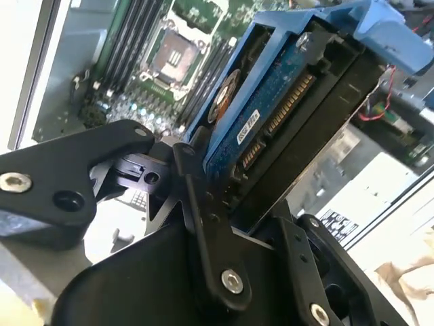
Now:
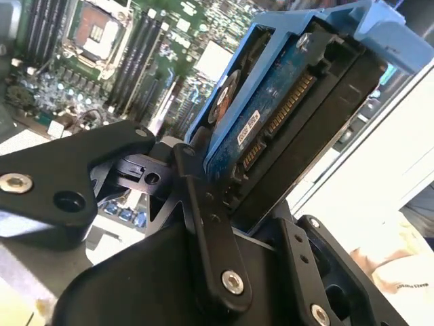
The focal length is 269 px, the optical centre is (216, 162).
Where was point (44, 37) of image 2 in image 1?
[124, 62]
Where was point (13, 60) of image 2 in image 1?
[95, 83]
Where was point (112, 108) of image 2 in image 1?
[182, 127]
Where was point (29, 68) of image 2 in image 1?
[108, 91]
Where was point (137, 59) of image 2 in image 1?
[209, 82]
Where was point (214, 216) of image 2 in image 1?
on the gripper
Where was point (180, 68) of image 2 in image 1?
hidden
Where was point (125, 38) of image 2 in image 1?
[201, 62]
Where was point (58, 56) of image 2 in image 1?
[134, 79]
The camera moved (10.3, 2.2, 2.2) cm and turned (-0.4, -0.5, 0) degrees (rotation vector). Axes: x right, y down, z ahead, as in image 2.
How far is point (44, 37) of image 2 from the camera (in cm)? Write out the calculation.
Match in image 1: (124, 62)
Lens distortion: small
Corrected for the turn = (124, 62) rotated by (0.4, 0.5, 0) degrees = (126, 60)
Shift in x = 126 - 44 = 82 px
Pixels from centre = 126 - 216 = -90 px
Depth = (focal length × move right - pixels from centre × move ahead) / shift = (269 × 10.3 - (-90) × 2.2) / 82 = (2770.7 - (-198)) / 82 = 2968.7 / 82 = 36.2 cm
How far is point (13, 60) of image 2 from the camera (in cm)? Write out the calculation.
Match in image 1: (95, 83)
Lens distortion: small
Corrected for the turn = (95, 83) rotated by (0.4, 0.5, 0) degrees = (98, 81)
Shift in x = 98 - 13 = 85 px
Pixels from centre = 98 - 216 = -118 px
Depth = (focal length × move right - pixels from centre × move ahead) / shift = (269 × 10.3 - (-118) × 2.2) / 85 = (2770.7 - (-259.6)) / 85 = 3030.3 / 85 = 35.7 cm
